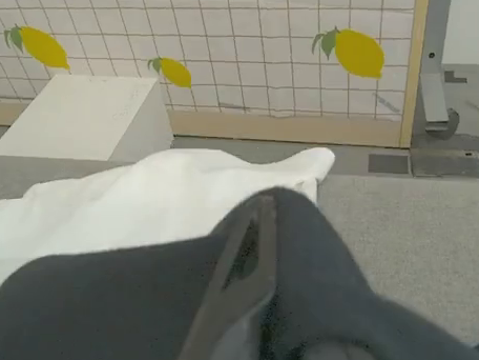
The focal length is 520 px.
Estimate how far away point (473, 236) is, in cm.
36.5
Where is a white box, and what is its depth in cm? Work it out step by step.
Position in the image: (97, 119)
Edge pixels: (20, 115), (169, 121)
Apparent size = √((169 - 20)² + (121 - 115)²) = 149 px
Real size ≈ 27.0 cm
Distance from the camera = focal length · real size / apparent size = 520 · 27.0 / 149 = 94.2 cm
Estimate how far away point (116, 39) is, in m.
0.94
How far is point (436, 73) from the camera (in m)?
1.03
